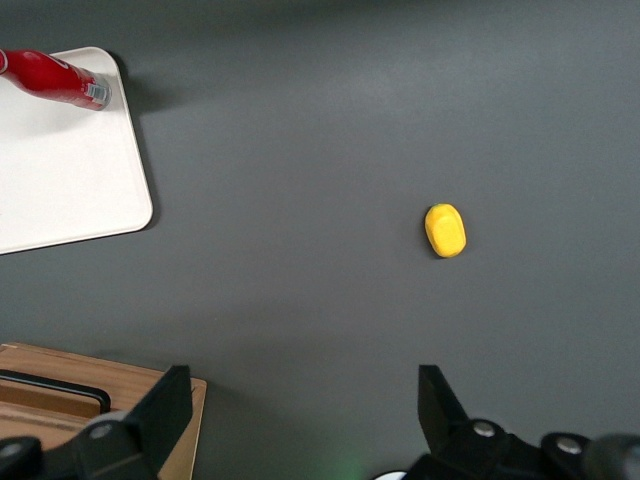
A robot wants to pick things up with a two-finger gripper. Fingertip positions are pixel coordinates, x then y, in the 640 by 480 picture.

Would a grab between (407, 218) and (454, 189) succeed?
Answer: No

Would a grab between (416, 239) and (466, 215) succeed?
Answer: Yes

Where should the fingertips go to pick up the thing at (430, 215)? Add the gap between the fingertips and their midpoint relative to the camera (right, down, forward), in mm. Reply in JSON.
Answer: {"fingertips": [[415, 238], [468, 221]], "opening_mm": 85, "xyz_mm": [179, -16, 589]}

